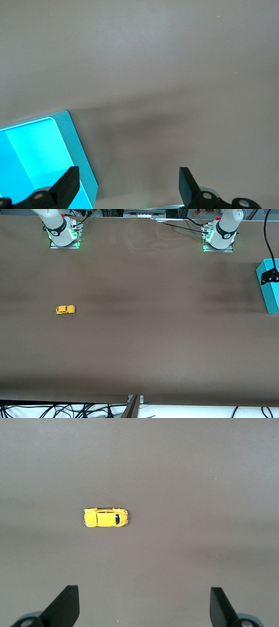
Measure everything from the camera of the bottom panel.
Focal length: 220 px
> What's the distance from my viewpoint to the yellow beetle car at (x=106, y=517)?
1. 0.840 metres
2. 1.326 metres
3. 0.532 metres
3. 0.532 metres
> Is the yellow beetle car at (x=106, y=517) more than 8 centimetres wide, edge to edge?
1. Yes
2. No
2. No
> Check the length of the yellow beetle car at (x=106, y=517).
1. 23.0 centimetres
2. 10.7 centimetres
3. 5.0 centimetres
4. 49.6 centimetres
2. 10.7 centimetres
